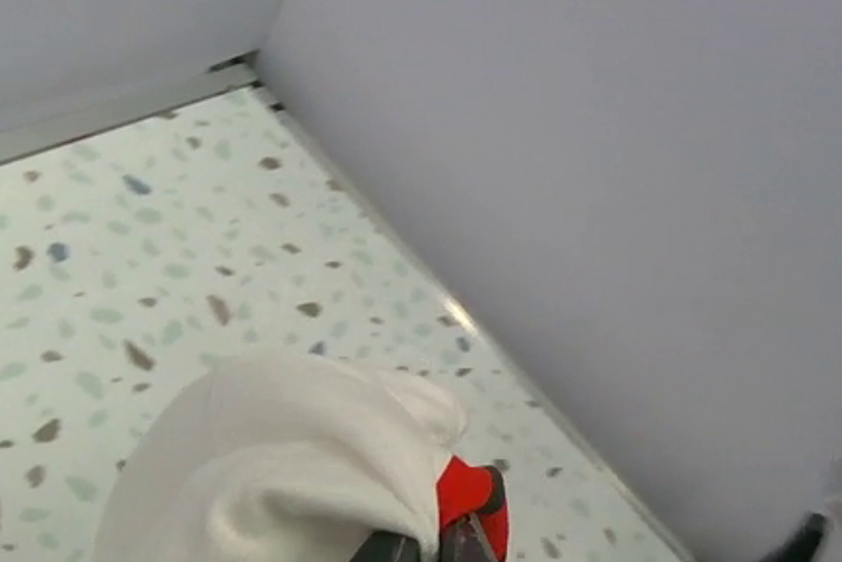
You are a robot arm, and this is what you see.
1. distance left right from fingers to the white cloth at x=289, y=456? Reply in plain English.
Roughly 25 millimeters to the left.
